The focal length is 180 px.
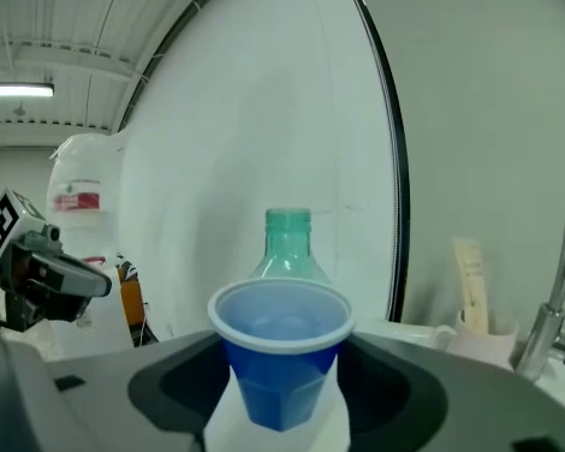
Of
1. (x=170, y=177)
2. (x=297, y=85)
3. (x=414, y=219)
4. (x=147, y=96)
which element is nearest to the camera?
(x=414, y=219)

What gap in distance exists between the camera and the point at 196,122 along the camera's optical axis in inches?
24.86

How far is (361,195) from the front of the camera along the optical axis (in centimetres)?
29.6

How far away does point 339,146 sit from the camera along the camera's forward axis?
317 mm

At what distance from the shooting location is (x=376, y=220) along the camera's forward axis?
11.03 inches

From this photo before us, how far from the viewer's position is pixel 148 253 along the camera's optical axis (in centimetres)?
102.9

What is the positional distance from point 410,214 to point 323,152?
216mm

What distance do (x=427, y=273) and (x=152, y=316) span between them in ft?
5.359

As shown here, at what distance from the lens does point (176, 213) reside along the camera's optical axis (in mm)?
721

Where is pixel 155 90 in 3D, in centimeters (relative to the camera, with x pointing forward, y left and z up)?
(112.2, 102.5, 113.6)

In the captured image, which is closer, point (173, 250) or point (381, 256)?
point (381, 256)

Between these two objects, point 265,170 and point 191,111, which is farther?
point 191,111

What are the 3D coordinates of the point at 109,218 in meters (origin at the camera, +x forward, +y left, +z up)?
(2.022, 2.492, 0.161)

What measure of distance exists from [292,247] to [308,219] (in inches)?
1.63

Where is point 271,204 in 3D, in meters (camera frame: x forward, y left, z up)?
(0.410, 0.026, 0.048)

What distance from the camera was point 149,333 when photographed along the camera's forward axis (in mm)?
1193

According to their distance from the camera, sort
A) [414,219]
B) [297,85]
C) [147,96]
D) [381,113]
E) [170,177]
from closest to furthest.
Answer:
[381,113] → [414,219] → [297,85] → [170,177] → [147,96]

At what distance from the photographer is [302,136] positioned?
364mm

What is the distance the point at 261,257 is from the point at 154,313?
1203 mm

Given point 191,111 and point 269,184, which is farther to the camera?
point 191,111

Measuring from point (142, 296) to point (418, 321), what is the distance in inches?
71.90

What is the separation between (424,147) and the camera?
1.016ft

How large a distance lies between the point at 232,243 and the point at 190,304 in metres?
0.415
